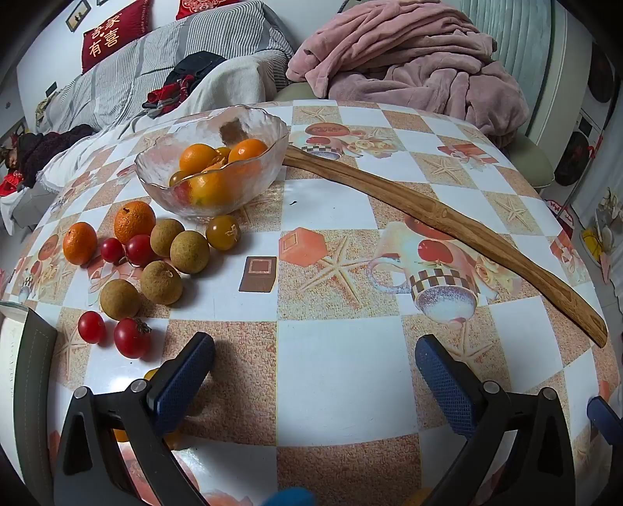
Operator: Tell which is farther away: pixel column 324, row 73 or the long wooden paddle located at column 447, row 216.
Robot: pixel column 324, row 73
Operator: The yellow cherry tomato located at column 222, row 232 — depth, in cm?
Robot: 13.6 centimeters
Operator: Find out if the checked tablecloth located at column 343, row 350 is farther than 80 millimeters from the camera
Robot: yes
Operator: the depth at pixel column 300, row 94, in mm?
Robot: 545 millimeters
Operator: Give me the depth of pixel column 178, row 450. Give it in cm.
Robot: 7.7 centimeters
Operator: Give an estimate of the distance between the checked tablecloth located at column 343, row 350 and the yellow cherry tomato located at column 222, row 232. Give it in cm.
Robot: 9.6 centimeters
